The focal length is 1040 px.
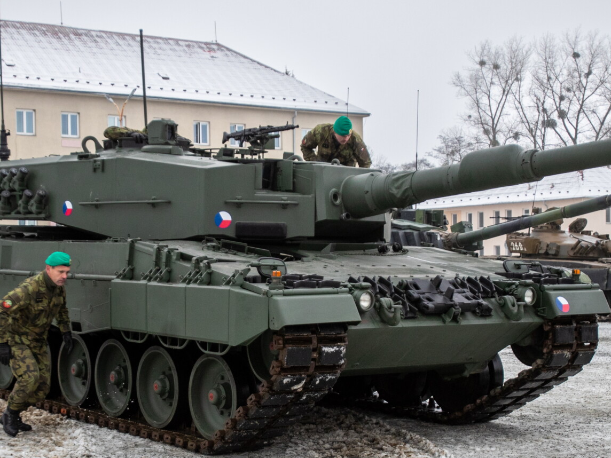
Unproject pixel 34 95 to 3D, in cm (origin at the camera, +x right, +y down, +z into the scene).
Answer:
(-1055, -522, 4060)

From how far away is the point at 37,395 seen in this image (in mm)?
9063

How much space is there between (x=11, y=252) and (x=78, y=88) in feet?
101

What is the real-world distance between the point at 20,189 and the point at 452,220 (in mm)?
45706

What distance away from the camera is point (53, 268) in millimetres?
9077

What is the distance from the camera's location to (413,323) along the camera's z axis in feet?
26.5

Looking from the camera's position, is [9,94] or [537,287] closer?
[537,287]

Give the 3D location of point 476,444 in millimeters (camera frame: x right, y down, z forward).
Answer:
(1442, 1815, 8729)

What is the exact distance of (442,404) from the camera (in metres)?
10.1

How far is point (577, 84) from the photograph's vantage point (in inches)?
1907

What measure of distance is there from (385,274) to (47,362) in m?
3.15

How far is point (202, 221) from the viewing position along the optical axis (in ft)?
30.2

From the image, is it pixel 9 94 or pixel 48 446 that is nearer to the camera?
pixel 48 446

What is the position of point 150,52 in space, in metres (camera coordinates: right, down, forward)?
(-6.69, -7.63, 44.81)

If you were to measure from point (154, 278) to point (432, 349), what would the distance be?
238 cm

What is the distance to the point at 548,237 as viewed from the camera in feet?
76.3

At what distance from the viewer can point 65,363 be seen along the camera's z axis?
10.7 m

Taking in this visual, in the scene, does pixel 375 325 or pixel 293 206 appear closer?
pixel 375 325

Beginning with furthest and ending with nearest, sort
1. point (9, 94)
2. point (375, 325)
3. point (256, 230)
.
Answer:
point (9, 94) → point (256, 230) → point (375, 325)

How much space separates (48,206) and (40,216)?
0.51 feet

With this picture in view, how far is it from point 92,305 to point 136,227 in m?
0.88

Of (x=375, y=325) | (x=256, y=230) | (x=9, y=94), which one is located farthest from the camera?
(x=9, y=94)

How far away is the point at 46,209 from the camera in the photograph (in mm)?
11114
